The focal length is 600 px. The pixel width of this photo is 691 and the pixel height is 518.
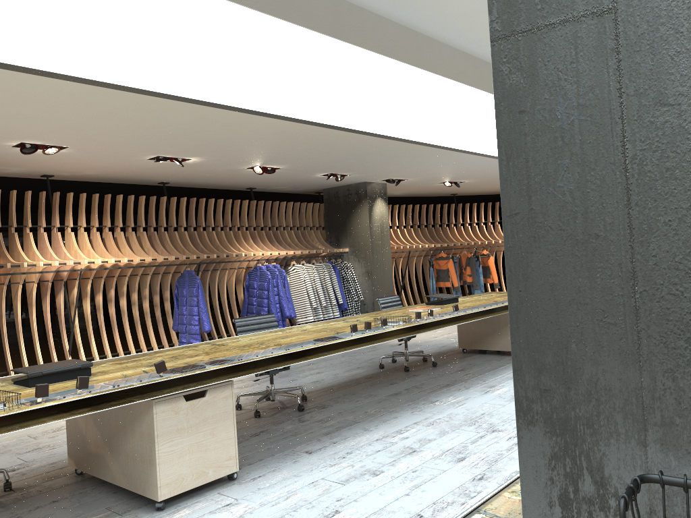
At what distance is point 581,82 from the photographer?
93 cm

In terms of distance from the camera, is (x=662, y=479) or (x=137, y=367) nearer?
(x=662, y=479)

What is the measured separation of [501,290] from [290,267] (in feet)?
37.0

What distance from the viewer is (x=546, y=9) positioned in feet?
3.15

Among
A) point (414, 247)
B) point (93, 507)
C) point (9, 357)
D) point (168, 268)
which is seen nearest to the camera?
point (93, 507)

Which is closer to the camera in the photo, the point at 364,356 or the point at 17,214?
the point at 364,356

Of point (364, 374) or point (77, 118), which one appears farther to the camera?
point (364, 374)

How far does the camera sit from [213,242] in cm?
1005

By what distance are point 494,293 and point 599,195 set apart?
762 cm

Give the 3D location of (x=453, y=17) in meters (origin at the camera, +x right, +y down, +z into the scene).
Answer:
(0.66, -1.40, 3.62)

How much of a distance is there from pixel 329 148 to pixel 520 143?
265 inches

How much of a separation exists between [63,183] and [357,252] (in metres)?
5.24

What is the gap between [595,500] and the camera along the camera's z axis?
0.93m

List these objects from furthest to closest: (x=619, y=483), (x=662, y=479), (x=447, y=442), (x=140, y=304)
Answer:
(x=140, y=304) → (x=447, y=442) → (x=619, y=483) → (x=662, y=479)

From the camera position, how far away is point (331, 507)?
10.7 ft

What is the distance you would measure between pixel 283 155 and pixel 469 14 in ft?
15.2

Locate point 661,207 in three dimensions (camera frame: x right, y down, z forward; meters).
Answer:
(0.45, -0.06, 0.86)

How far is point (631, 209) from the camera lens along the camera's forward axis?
886mm

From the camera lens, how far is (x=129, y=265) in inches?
342

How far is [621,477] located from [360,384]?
18.5 feet

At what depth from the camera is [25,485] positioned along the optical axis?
3.94 m

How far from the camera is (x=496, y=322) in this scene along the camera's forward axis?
25.1 ft

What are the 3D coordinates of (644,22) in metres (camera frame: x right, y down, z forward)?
(0.43, -0.33, 0.87)
